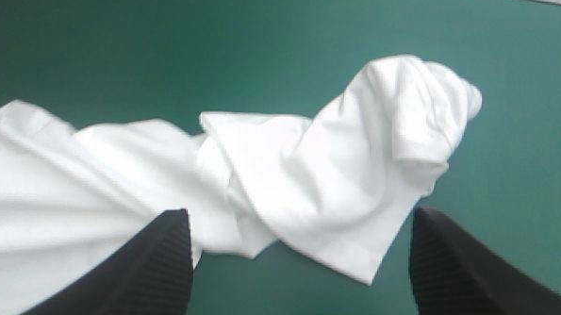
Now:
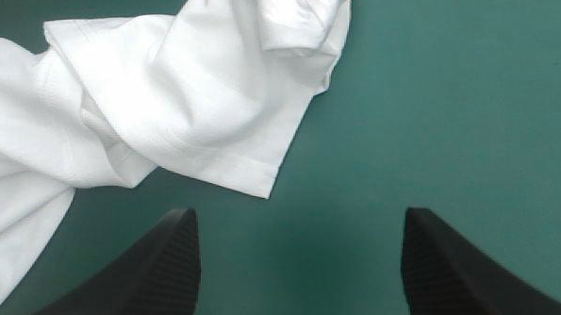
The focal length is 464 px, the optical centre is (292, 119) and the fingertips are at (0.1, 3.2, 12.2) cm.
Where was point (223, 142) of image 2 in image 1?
[341, 229]
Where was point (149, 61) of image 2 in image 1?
[286, 155]
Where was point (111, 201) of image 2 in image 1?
[230, 268]
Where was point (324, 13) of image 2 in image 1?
[453, 136]
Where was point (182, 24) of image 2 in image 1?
[318, 128]
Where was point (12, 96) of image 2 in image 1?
[172, 170]
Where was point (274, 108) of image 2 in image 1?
[385, 205]
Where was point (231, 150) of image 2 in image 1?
[344, 236]
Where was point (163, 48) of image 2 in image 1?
[300, 145]
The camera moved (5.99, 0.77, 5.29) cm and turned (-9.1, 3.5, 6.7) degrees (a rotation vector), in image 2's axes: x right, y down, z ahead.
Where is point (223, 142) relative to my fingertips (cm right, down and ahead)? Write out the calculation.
Same point in image 1: (341, 229)
Lens distortion: small
Without the rotation = (341, 229) rotated by (9.1, -3.5, -6.7) degrees = (320, 149)
Disparity in x = 320 - 223 = 97 px
Pixels from centre = 320 - 292 = 28 px
Depth = (focal length · move right - pixels from centre · move ahead) / disparity = (464 · 5.99 - 28 · 5.29) / 97 = (2779.36 - 148.12) / 97 = 2631.24 / 97 = 27.1 cm
Right of the camera = (x - centre x) · depth / focal length = (223 - 292) · 27.1 / 464 = -4.0 cm
Down from the camera = (y - centre y) · depth / focal length = (142 - 119) · 27.1 / 464 = 1.3 cm
From the fingertips = (right, down, depth) - fingertips = (-4.0, 1.3, 27.1) - (0.1, 3.2, 12.2) = (-4.1, -1.9, 14.9) cm
If I closed now, would that point be between the fingertips? no
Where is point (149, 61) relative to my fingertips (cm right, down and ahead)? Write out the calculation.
Same point in image 1: (286, 155)
Lens distortion: small
Without the rotation = (286, 155) rotated by (9.1, -3.5, -6.7) degrees = (258, 83)
Disparity in x = 258 - 149 = 109 px
Pixels from centre = 258 - 292 = -34 px
Depth = (focal length · move right - pixels from centre · move ahead) / disparity = (464 · 5.99 - (-34) · 5.29) / 109 = (2779.36 - (-179.86)) / 109 = 2959.22 / 109 = 27.1 cm
Right of the camera = (x - centre x) · depth / focal length = (149 - 292) · 27.1 / 464 = -8.4 cm
Down from the camera = (y - centre y) · depth / focal length = (61 - 119) · 27.1 / 464 = -3.4 cm
From the fingertips = (right, down, depth) - fingertips = (-8.4, -3.4, 27.1) - (0.1, 3.2, 12.2) = (-8.5, -6.6, 14.9) cm
If I closed now, would that point be between the fingertips? no
